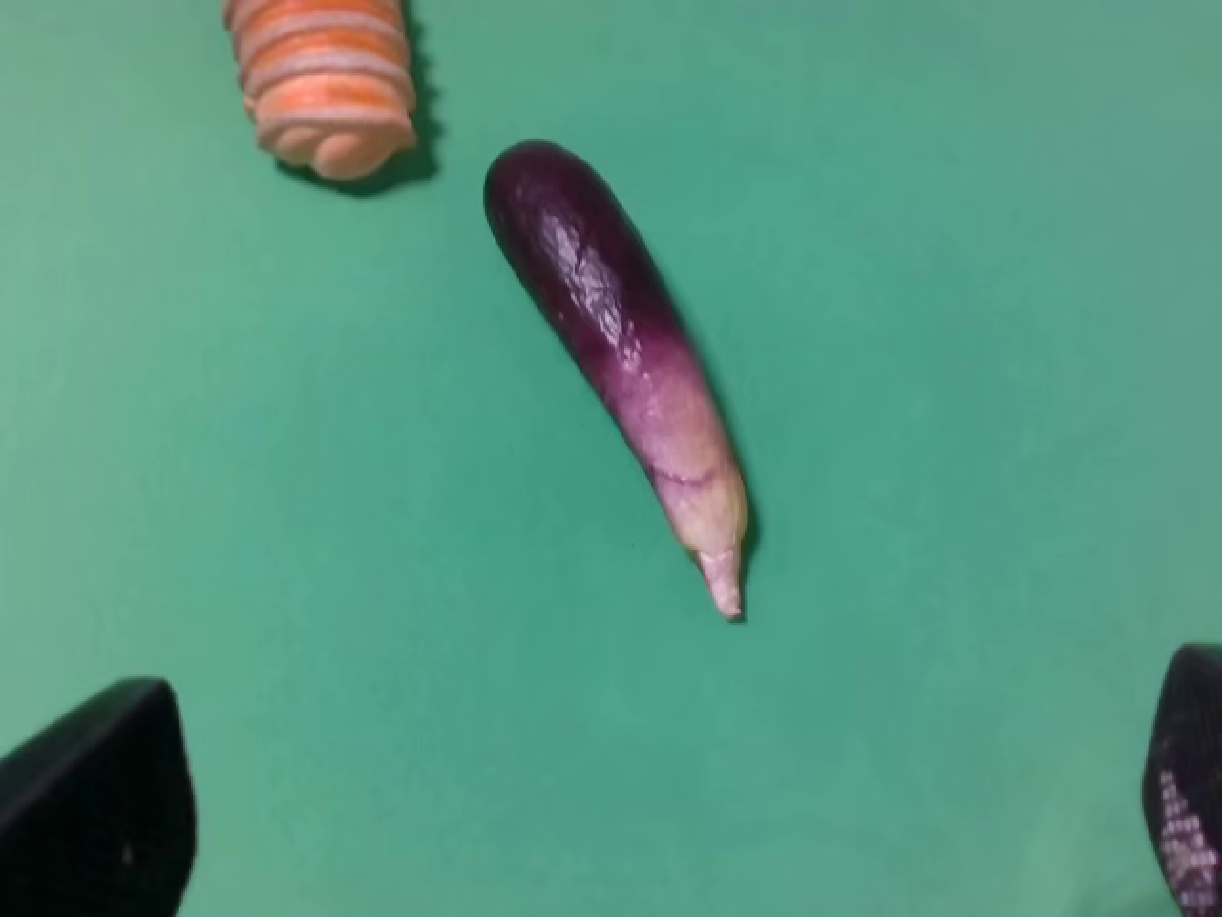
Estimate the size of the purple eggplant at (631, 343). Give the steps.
Physical size: about 12.5 cm
Edge pixels: (513, 148), (744, 530)
Apparent size = sqrt((744 - 513)^2 + (530 - 148)^2) = 446 px
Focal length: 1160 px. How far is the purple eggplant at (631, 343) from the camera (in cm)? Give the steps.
Depth = focal length * physical size / apparent size = 1160 * 12.5 / 446 = 32.5 cm
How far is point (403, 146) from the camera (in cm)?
36.6
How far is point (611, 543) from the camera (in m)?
0.32
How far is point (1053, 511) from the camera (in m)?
0.33
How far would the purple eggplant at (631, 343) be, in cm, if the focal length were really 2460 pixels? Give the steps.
Depth = focal length * physical size / apparent size = 2460 * 12.5 / 446 = 68.9 cm
